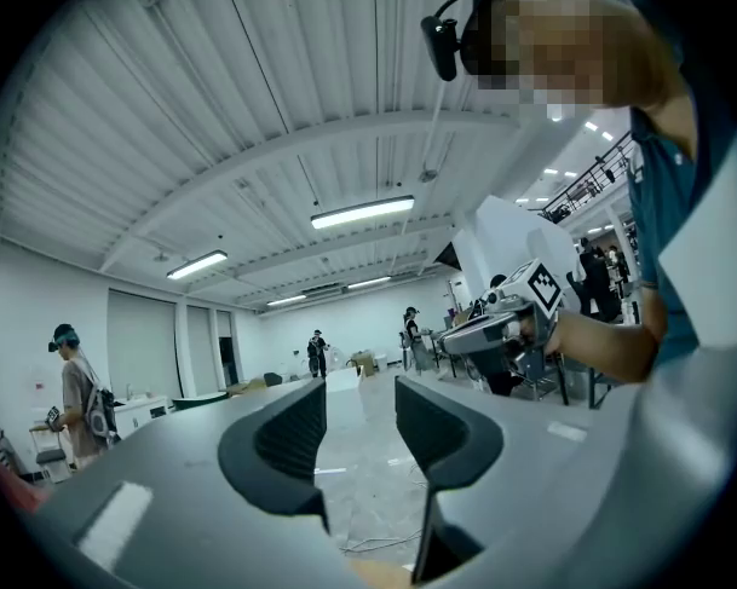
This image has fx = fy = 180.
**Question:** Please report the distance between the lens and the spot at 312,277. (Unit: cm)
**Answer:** Around 451.0 cm.

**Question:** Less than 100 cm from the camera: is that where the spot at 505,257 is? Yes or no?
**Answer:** No.

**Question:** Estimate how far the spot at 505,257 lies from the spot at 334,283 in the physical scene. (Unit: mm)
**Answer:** Around 3994 mm.

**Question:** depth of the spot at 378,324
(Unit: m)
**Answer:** Around 5.014 m.

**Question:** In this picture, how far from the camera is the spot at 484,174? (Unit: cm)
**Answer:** Around 187.7 cm.

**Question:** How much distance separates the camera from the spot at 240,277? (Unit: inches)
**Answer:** Around 125.0 in.

